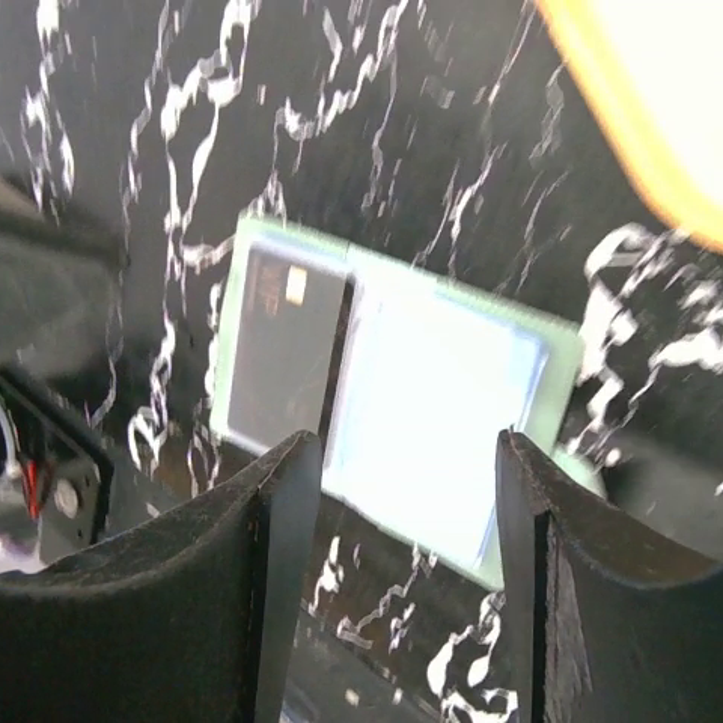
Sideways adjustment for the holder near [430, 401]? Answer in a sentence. It comes to 0.6cm to the right.
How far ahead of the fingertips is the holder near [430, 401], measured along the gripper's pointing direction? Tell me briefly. 6.3cm forward.
